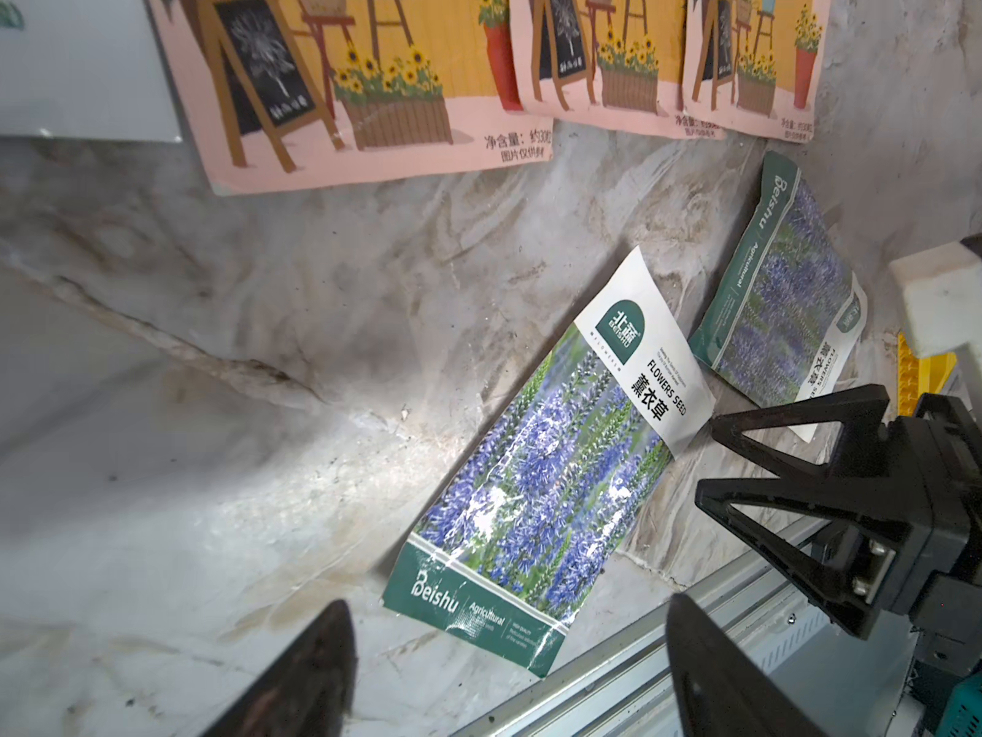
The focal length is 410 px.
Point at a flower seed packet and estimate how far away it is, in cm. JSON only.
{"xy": [502, 559], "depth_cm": 18.8}
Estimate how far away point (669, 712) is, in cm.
29.2
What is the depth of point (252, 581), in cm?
13.8
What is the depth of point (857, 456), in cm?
21.2
